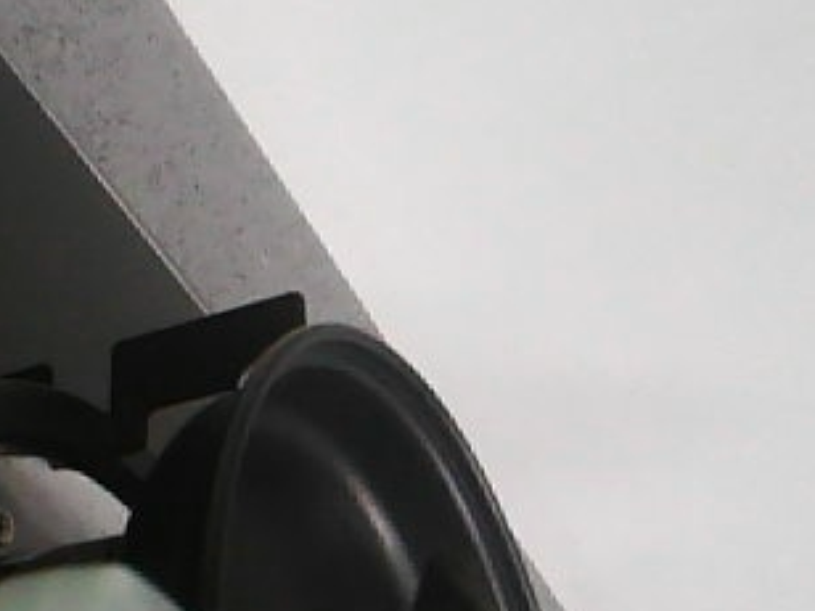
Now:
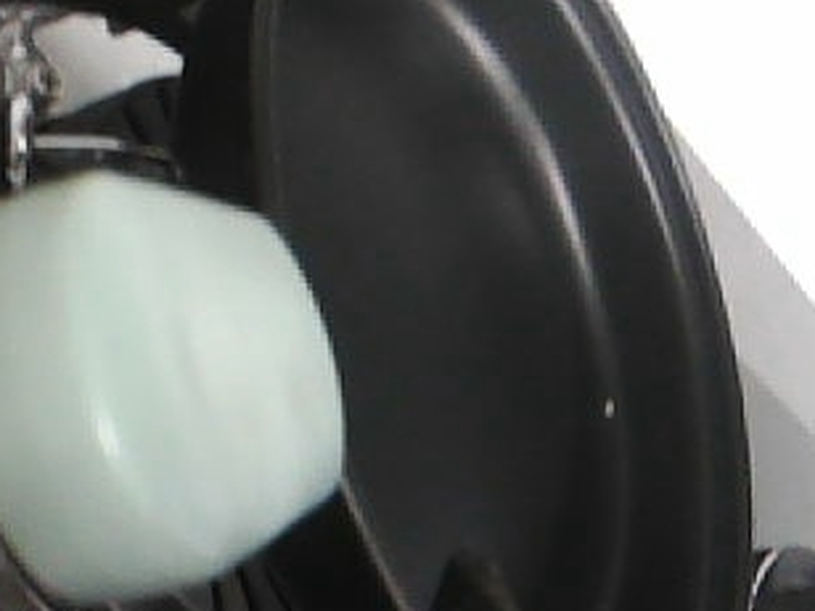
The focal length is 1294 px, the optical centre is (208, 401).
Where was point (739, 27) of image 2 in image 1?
[576, 465]
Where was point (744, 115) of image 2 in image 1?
[576, 538]
